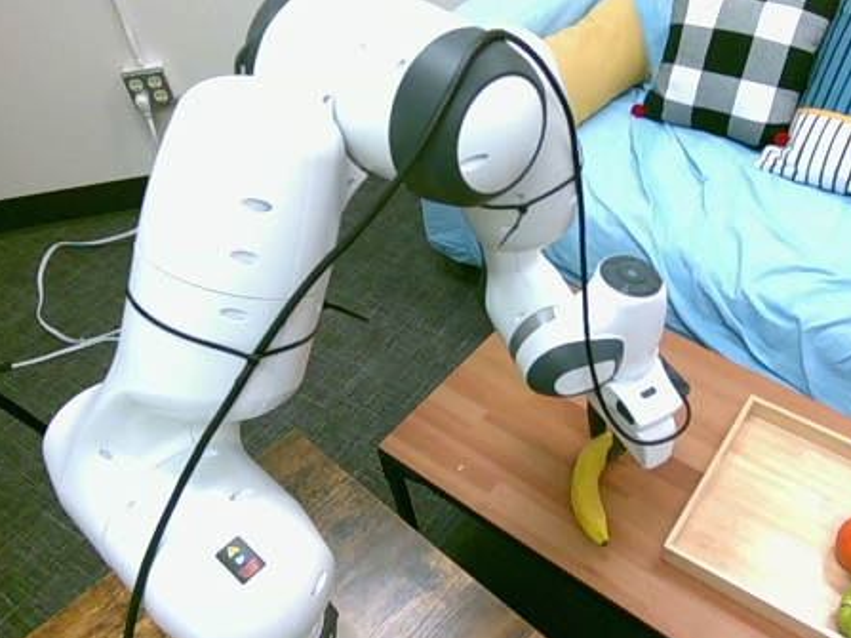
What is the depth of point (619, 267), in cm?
81.8
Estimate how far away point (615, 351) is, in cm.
80.5
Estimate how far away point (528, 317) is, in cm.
82.4
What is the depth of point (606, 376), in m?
0.82
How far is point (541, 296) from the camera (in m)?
0.83
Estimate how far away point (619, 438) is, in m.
1.00
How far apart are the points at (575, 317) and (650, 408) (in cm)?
16.0
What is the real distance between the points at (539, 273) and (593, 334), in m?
0.10
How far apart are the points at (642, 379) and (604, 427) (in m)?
0.18
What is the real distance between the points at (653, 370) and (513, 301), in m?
0.19
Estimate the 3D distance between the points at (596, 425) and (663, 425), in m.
0.16
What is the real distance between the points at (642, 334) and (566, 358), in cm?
9.9
